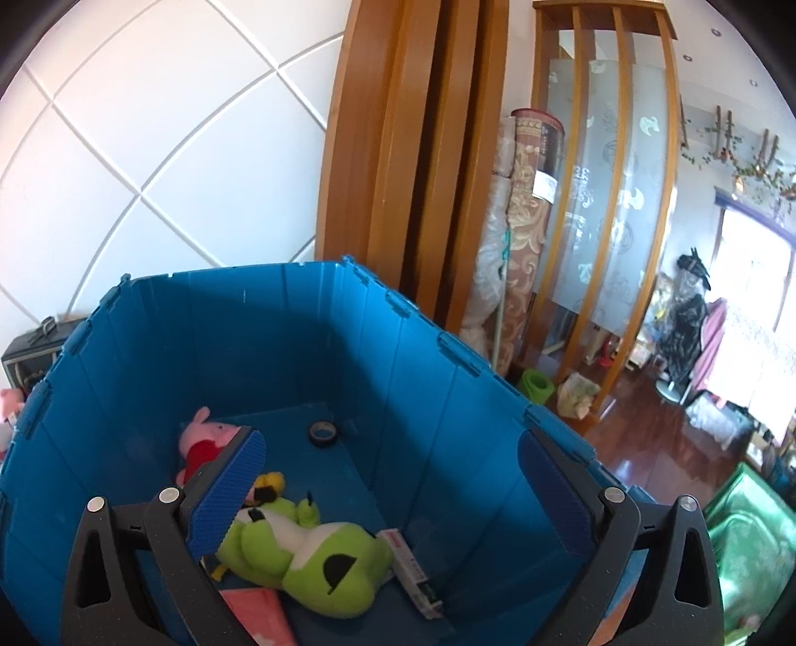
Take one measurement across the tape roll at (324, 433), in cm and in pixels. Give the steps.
True span ≈ 5.7 cm
Edge pixels: (307, 434), (339, 434)
Span in pixels = 339 - 307 = 32 px
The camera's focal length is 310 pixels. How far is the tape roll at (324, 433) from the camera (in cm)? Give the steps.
Distance = focal length * true span / span in pixels = 310 * 5.7 / 32 = 55.2 cm
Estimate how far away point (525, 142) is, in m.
0.806
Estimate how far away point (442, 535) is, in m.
0.284
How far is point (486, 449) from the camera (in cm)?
23.4
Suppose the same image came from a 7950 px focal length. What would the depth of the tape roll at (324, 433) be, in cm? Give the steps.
Distance = focal length * true span / span in pixels = 7950 * 5.7 / 32 = 1416.1 cm
